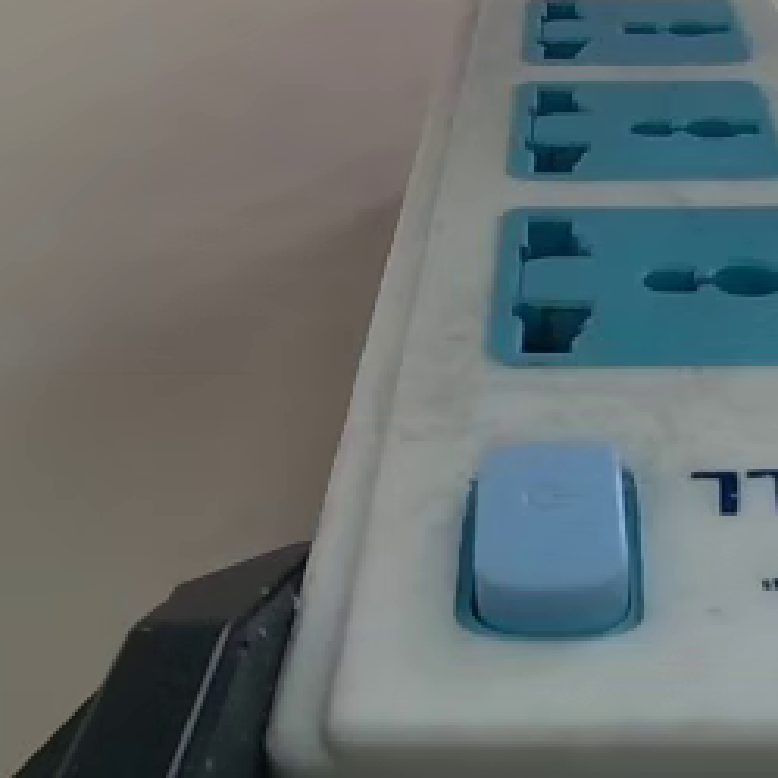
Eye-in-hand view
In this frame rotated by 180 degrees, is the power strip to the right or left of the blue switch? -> left
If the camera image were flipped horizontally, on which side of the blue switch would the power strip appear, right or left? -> left
